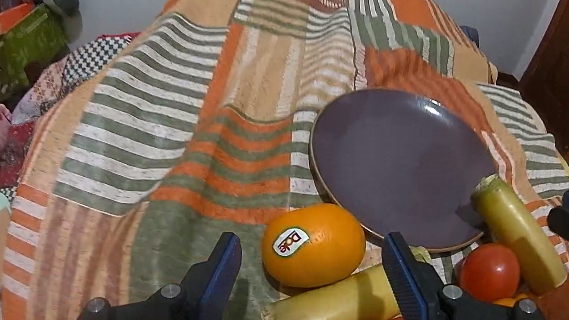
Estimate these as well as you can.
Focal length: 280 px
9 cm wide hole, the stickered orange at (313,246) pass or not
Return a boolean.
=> True
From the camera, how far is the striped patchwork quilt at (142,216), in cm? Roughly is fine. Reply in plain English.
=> Looking through the camera, the striped patchwork quilt at (142,216) is about 17 cm away.
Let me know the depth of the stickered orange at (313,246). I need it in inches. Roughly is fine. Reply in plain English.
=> The distance from the camera to the stickered orange at (313,246) is 5 in.
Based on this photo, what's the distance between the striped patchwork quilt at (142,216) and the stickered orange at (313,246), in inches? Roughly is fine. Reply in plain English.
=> The actual distance between the striped patchwork quilt at (142,216) and the stickered orange at (313,246) is close to 5 in.
